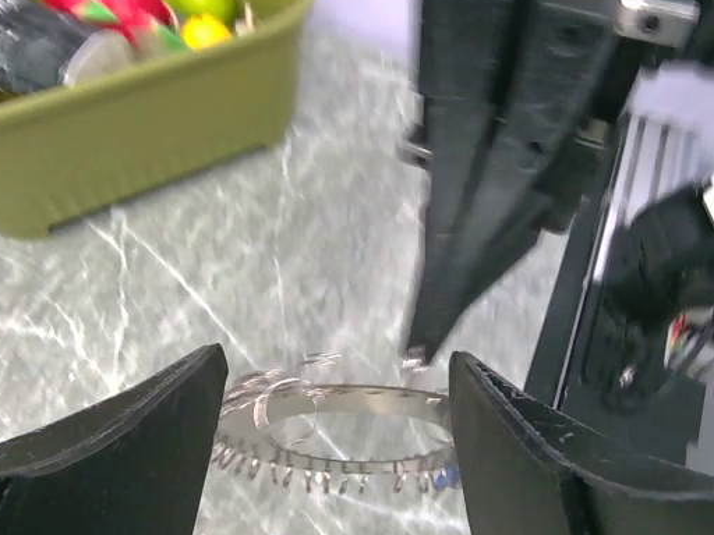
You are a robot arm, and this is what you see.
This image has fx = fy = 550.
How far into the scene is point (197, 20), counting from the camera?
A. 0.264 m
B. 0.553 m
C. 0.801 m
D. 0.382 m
B
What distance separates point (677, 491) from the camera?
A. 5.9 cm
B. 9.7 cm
A
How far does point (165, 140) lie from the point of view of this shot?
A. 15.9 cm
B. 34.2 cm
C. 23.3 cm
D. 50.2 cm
D
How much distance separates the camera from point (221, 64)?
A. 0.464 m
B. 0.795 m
A
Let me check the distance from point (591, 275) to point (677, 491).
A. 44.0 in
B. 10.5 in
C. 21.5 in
C
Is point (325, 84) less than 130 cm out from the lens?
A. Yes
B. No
A
